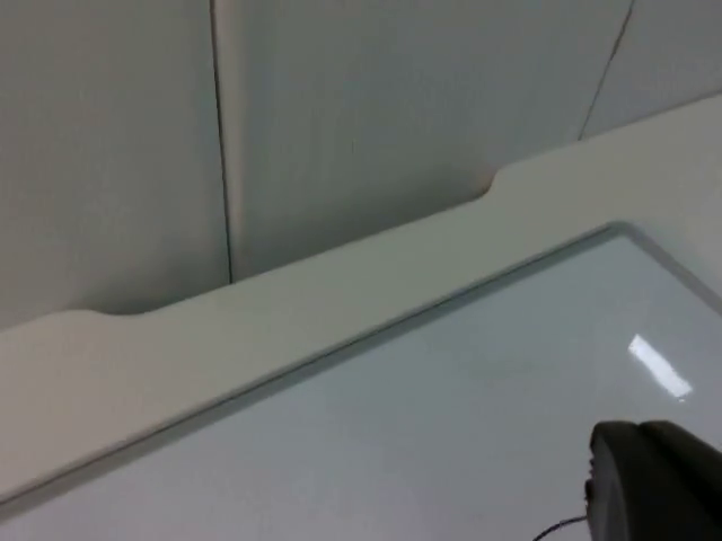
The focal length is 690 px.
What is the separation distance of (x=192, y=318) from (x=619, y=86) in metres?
0.498

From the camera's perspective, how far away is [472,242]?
0.590 metres

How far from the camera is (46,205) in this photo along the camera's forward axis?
1.434ft

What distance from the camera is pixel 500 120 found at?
641mm

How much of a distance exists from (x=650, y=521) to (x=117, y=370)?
0.432 m

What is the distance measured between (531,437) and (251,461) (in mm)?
185

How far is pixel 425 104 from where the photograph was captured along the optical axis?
56.7 cm

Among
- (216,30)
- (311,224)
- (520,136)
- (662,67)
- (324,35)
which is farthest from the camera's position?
(662,67)

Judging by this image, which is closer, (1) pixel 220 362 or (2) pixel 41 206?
(2) pixel 41 206

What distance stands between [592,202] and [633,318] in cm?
14.4

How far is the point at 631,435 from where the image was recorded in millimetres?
110

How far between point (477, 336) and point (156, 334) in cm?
23.2

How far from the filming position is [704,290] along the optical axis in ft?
1.890

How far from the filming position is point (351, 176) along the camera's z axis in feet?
1.896

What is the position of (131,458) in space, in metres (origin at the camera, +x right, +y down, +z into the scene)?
(-0.143, 0.107, 0.425)

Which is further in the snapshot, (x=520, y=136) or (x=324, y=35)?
(x=520, y=136)

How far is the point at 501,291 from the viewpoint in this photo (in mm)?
547

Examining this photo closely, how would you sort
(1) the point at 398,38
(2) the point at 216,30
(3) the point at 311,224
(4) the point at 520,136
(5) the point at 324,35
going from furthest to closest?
(4) the point at 520,136, (3) the point at 311,224, (1) the point at 398,38, (5) the point at 324,35, (2) the point at 216,30

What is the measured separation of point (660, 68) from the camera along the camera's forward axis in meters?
0.736

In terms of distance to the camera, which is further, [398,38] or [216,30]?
[398,38]

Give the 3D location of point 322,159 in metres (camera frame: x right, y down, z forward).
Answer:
(-0.034, -0.097, 0.543)

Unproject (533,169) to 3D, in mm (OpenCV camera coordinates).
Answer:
(161, -109, 668)

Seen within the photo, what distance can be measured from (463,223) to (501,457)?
8.89 inches
